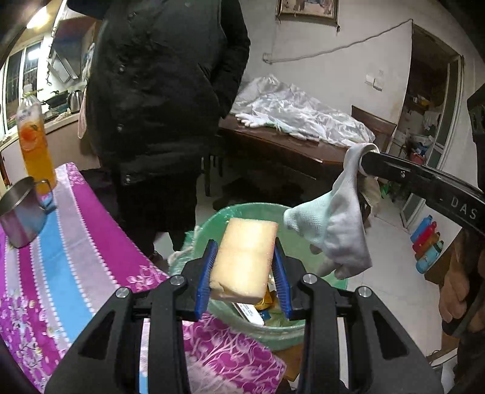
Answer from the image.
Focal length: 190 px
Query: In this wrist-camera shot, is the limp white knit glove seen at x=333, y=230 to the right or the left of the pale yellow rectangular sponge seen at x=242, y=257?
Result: right
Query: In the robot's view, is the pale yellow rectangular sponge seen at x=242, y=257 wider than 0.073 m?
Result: no
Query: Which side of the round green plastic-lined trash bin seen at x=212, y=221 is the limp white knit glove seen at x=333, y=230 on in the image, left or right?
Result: right
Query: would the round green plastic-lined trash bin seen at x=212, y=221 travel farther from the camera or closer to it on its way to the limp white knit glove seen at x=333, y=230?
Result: closer
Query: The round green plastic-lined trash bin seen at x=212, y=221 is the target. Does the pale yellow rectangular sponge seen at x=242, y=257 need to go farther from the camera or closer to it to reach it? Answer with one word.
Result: farther
